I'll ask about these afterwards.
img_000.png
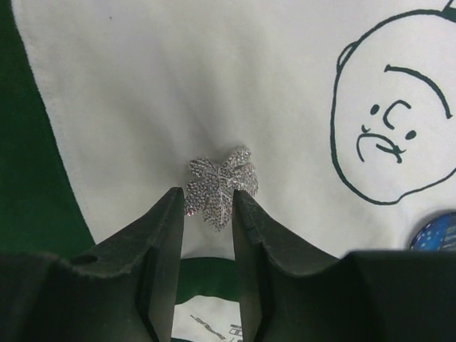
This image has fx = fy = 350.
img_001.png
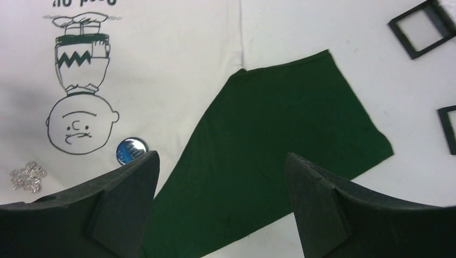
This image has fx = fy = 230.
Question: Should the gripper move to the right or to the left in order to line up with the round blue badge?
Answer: left

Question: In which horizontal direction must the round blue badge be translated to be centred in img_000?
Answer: left

